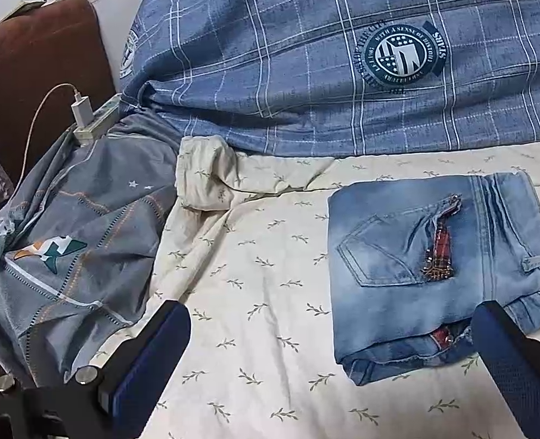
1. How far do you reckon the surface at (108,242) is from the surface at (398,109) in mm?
481 millimetres or so.
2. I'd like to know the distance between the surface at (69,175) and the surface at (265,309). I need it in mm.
Estimated: 408 millimetres.
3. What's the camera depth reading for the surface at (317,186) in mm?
I'd estimate 508 millimetres.
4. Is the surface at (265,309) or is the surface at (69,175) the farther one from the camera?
That would be the surface at (69,175).
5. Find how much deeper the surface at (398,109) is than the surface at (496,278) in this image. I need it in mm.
That's about 262 millimetres.
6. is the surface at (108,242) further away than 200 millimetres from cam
yes
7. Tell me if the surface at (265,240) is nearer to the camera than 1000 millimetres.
yes
